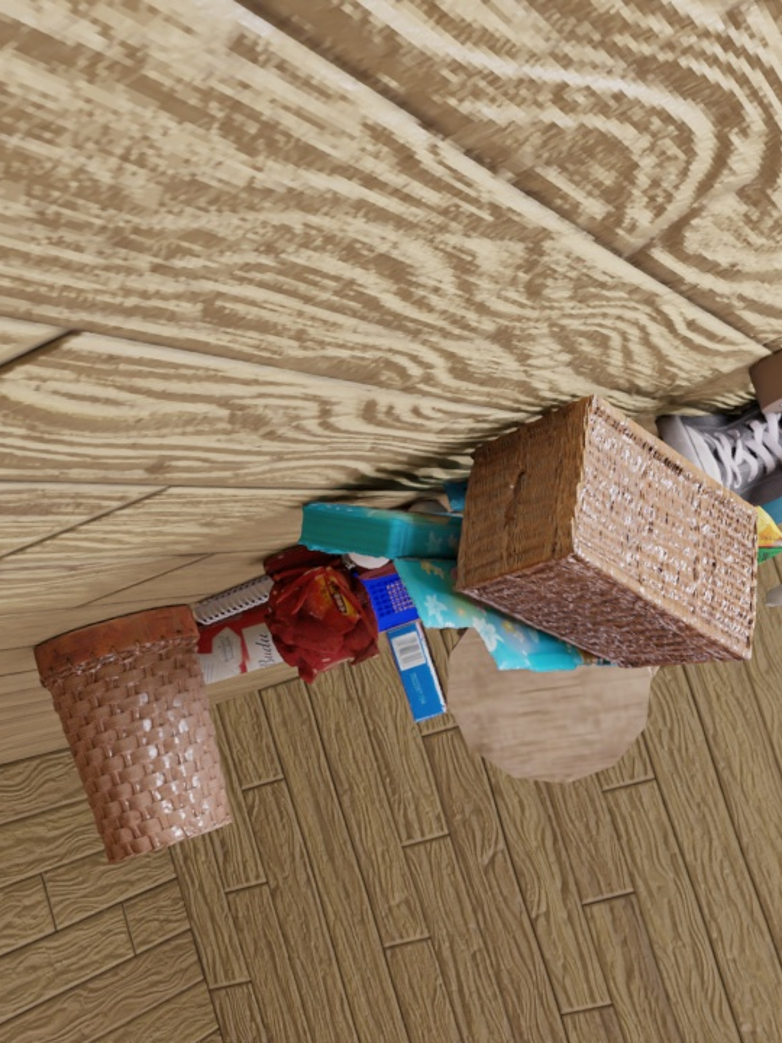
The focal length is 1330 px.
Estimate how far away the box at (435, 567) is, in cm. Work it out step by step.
Opposite edges: (332, 502), (584, 665)
Actual span ~ 21.3 cm
Span in pixels = sqrt((584 - 332)**2 + (665 - 502)**2) = 300 px
Distance = focal length * actual span / span in pixels = 1330 * 21.3 / 300 = 94.4 cm
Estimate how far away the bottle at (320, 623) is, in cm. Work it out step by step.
Opposite edges: (289, 548), (339, 664)
Actual span ~ 10.5 cm
Span in pixels = sqrt((339 - 289)**2 + (664 - 548)**2) = 126 px
Distance = focal length * actual span / span in pixels = 1330 * 10.5 / 126 = 110.8 cm
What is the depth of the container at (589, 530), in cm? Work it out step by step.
Opposite edges: (460, 534), (756, 534)
Actual span ~ 19.7 cm
Span in pixels = 756 - 460 = 296 px
Distance = focal length * actual span / span in pixels = 1330 * 19.7 / 296 = 88.5 cm
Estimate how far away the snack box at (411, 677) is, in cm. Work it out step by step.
Opposite edges: (402, 624), (433, 718)
Actual span ~ 9.4 cm
Span in pixels = sqrt((433 - 402)**2 + (718 - 624)**2) = 99 px
Distance = focal length * actual span / span in pixels = 1330 * 9.4 / 99 = 126.3 cm
